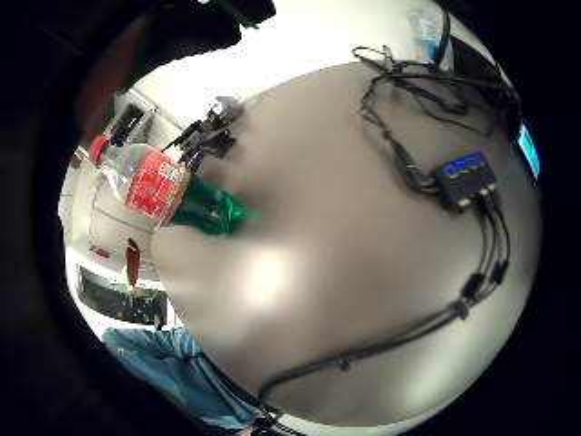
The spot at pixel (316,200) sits 0.141 meters from the camera.
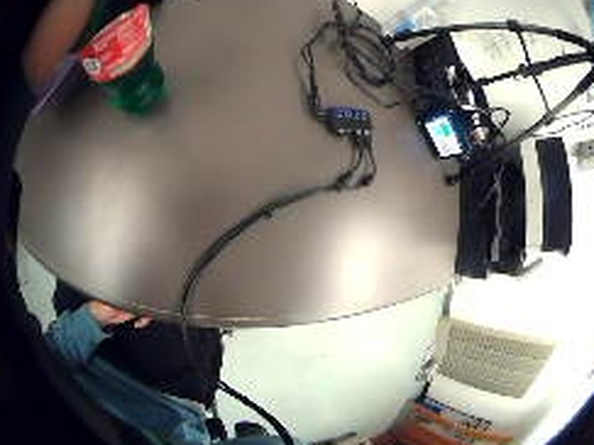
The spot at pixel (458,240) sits 0.392 meters from the camera.
